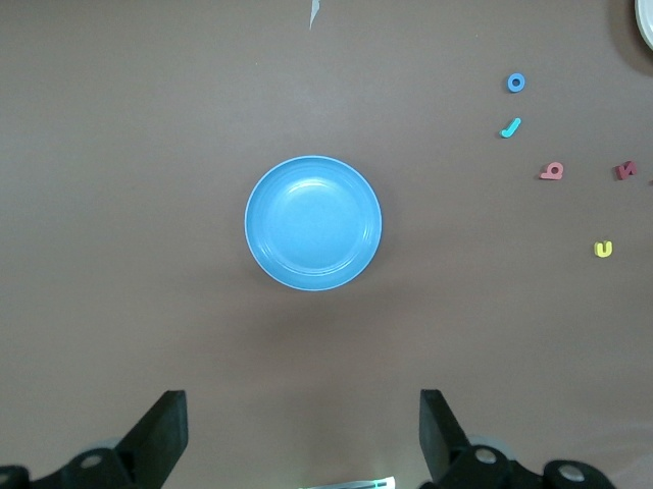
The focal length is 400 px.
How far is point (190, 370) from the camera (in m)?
0.636
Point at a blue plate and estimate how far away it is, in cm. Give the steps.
Pixel: (312, 222)
Endpoints: (244, 223), (382, 223)
Apparent size = 382 - 244 = 138 px
Real size: about 19.9 cm
Depth = focal length * real size / apparent size = 400 * 19.9 / 138 = 57.7 cm
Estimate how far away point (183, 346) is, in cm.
62.7
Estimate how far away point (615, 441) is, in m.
0.691
